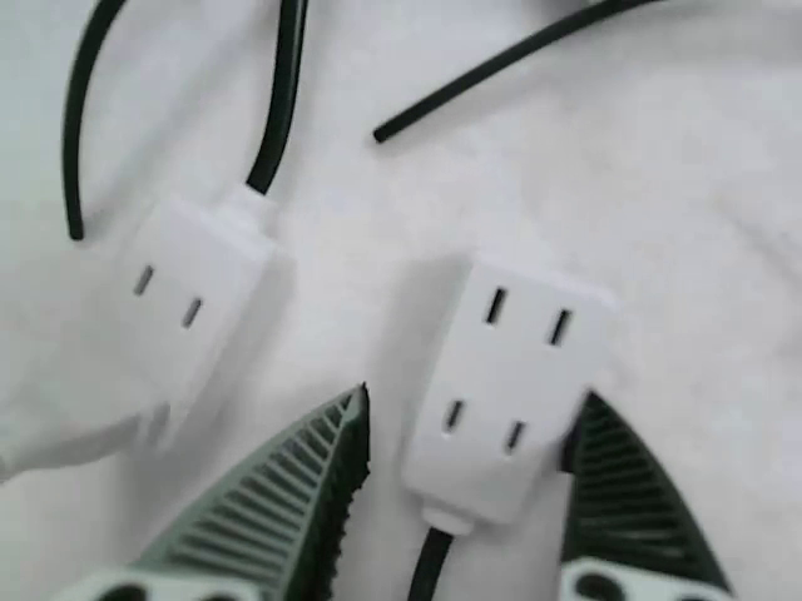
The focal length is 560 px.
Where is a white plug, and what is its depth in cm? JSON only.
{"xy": [524, 344], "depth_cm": 11.4}
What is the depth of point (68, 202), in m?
0.142
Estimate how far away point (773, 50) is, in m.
0.116
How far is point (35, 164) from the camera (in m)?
0.150
